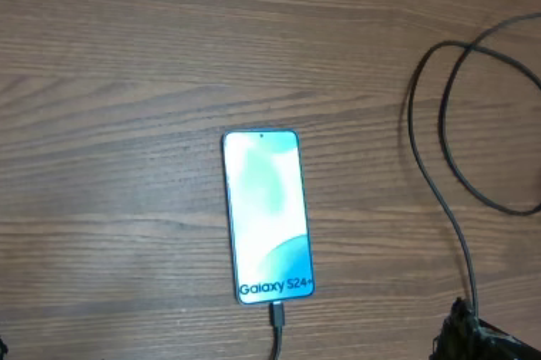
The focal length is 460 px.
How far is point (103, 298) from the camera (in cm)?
38.4
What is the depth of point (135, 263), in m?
0.40
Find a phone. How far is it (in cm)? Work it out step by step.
Location: (264, 180)
Endpoints: (260, 130), (276, 300)
Apparent size = sqrt((276 - 260)**2 + (300 - 130)**2) = 171 px
True size ~ 15.7 cm
Distance from the camera = focal length * true size / apparent size = 460 * 15.7 / 171 = 42.2 cm
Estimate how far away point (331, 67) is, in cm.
48.2
